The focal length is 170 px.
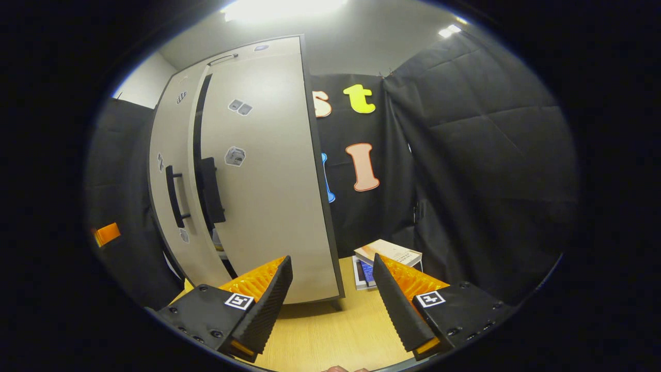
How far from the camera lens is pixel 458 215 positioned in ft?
1.979

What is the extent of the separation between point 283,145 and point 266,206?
0.457ft

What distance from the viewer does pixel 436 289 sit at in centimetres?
6.9

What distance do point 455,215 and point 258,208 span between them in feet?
2.716

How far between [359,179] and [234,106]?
0.750 m

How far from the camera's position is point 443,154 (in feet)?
2.121

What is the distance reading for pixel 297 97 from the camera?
30.5cm

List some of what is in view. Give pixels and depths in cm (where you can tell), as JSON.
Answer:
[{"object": "dark slit", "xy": [198, 134], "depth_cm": 22.1}, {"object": "wooden table", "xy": [330, 336]}]

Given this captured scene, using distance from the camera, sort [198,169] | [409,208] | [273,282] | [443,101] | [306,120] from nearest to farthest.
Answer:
[273,282]
[198,169]
[306,120]
[443,101]
[409,208]

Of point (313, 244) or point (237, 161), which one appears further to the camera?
point (313, 244)

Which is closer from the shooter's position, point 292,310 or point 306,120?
point 306,120

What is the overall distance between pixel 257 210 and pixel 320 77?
1.104 m

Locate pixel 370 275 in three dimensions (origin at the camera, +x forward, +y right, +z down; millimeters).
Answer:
(541, 150, 375)

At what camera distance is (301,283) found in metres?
0.338

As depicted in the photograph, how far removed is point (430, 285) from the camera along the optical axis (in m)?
0.076

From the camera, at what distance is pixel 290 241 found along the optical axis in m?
0.322

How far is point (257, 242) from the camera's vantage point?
29.3 cm

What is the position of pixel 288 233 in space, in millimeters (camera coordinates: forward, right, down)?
(320, -89, 104)
